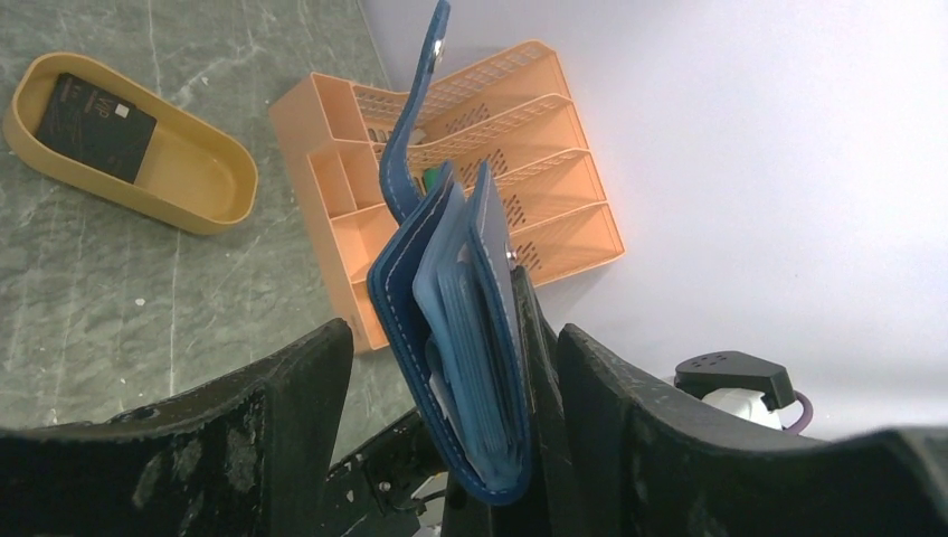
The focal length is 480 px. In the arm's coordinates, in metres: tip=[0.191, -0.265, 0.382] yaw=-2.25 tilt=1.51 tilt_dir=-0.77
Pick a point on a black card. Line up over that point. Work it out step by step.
Black card: at (94, 125)
Going straight down, the gripper lands at: (33, 464)
Error right in the image: about -0.075 m (measured in the arm's xy plane; from this camera angle, the point appears right of the landing spot)
Error up in the image: about 0.254 m
Image right, in the arm's axes = (cos(yaw), sin(yaw)) = (cos(-2.25), sin(-2.25)) = (-0.628, -0.778)
Image up, in the arm's axes = (-sin(yaw), cos(yaw)) = (0.778, -0.628)
Move = error right * image right + error up * image up = -0.075 * (-0.628, -0.778) + 0.254 * (0.778, -0.628) = (0.245, -0.101) m
New position = tip + move = (0.191, -0.265) + (0.245, -0.101) = (0.436, -0.366) m
Length of the move = sqrt(0.245^2 + (-0.101)^2) = 0.265 m
Already lined up (within 0.02 m)? 0.265 >= 0.02, so no
